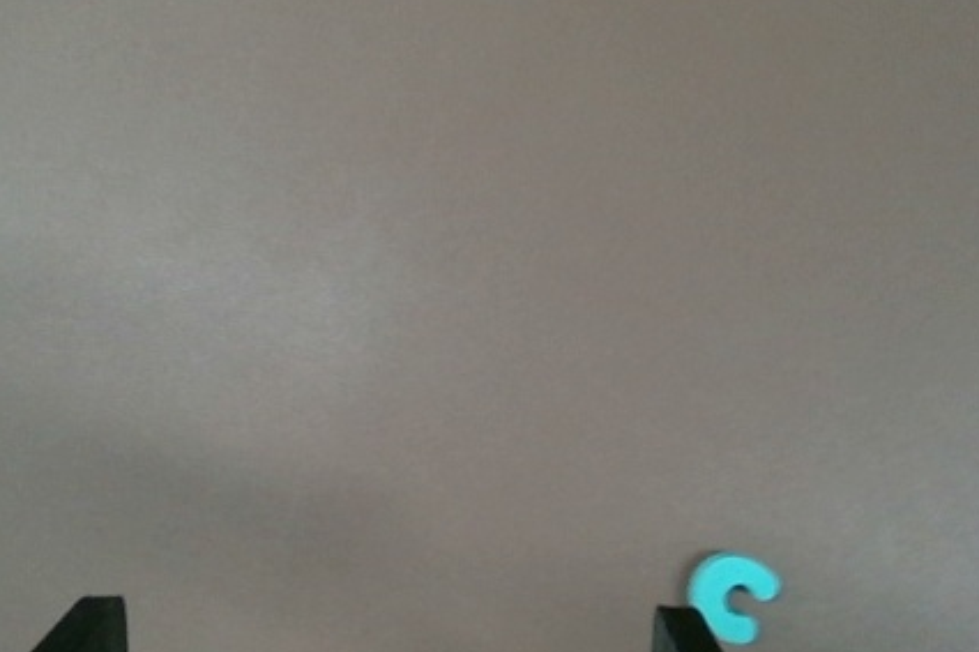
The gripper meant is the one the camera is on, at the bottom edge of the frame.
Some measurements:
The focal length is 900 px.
1. Gripper pointing at the teal C-shaped letter at column 712, row 590 with under 2 inches of offset from its axis? (Y/N)
N
2. the depth at the teal C-shaped letter at column 712, row 590?
Its depth is about 10.6 inches.
